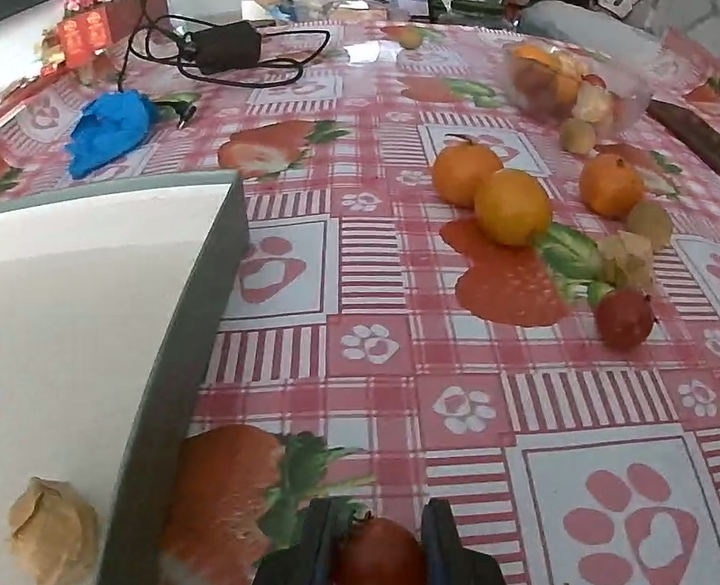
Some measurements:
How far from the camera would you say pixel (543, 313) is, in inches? 7.1 inches.
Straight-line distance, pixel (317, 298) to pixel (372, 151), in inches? roughly 5.3 inches
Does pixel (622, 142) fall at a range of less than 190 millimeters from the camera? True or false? false
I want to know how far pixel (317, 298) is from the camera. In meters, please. I'd say 0.184 meters.
